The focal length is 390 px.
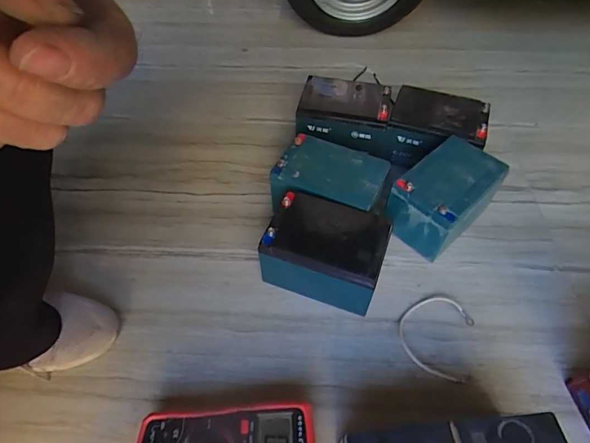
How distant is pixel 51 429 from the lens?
438mm

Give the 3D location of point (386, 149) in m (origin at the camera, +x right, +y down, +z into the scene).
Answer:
(0.152, -0.120, 0.653)

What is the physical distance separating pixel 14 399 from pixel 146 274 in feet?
0.664

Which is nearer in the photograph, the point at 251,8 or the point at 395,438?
the point at 395,438

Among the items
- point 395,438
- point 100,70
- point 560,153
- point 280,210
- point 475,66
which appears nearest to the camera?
point 100,70

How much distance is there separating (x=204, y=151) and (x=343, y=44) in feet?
1.475

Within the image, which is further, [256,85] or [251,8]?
[251,8]

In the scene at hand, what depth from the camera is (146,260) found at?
56.7cm

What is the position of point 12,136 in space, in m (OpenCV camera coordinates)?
(-0.100, -0.030, 0.137)

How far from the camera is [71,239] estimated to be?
1.943ft

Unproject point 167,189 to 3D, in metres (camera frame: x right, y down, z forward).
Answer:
(-0.211, -0.052, 0.644)

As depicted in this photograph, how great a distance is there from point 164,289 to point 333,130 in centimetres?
35.9

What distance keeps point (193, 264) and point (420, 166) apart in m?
0.349

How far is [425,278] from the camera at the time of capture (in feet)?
1.808

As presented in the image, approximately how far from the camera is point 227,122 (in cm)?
73.4

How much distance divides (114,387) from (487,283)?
50.0 centimetres

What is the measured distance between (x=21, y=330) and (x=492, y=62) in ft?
3.184

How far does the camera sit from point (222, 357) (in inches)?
18.93

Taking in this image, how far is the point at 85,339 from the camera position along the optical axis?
0.463 m

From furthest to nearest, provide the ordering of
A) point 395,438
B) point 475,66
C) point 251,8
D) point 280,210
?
point 251,8, point 475,66, point 280,210, point 395,438

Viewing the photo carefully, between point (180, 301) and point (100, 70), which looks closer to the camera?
point (100, 70)

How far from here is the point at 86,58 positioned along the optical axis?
0.115 meters

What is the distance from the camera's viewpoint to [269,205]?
2.041 feet
